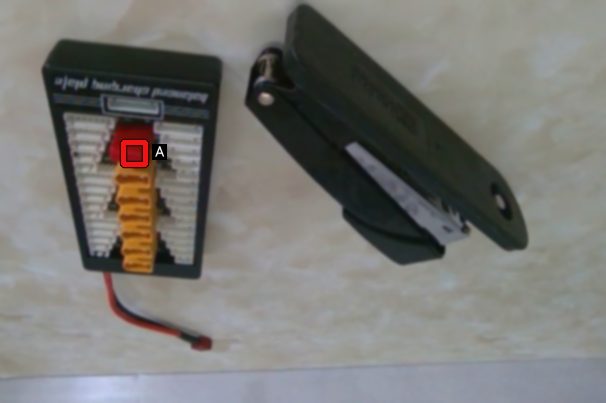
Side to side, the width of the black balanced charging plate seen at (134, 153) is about 6.7 centimeters.
